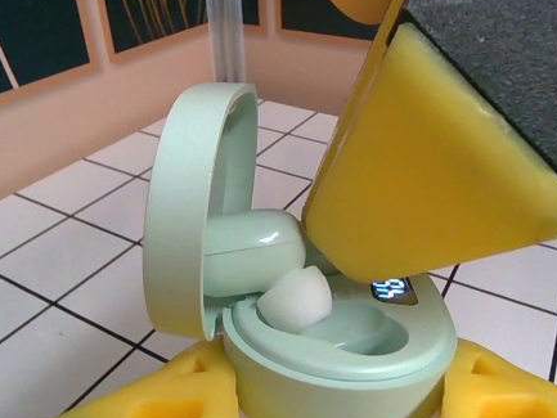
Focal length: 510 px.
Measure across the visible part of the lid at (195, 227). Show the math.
Physical size ≈ 4.5 cm
Endpoints: (183, 335), (213, 83)
Size in pixels = √((213 - 183)² + (335 - 83)²) = 254 px
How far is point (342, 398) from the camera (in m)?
0.074
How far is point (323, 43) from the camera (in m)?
0.828
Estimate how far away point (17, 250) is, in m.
0.507
